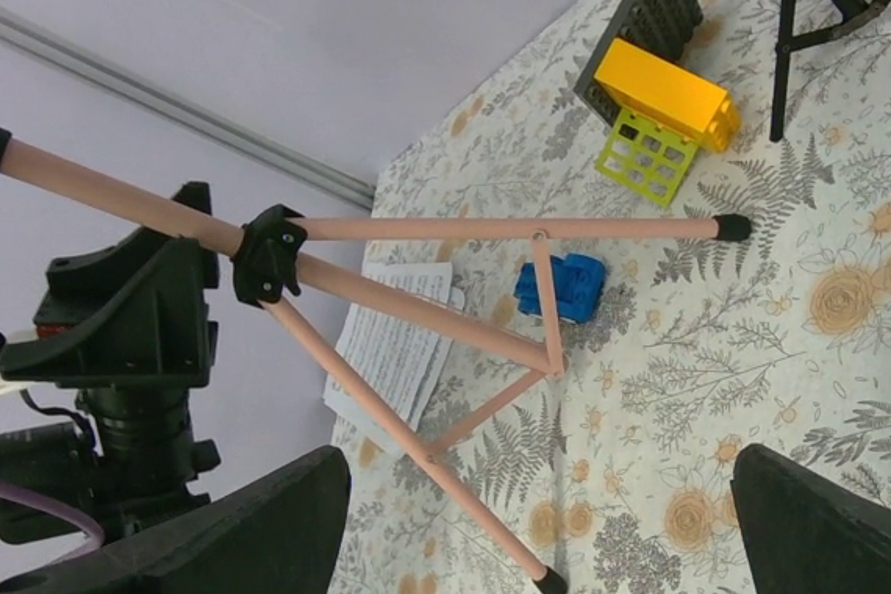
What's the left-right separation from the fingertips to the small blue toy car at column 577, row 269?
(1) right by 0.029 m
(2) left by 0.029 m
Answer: 1
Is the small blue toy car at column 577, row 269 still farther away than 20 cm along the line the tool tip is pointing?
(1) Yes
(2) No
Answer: 1
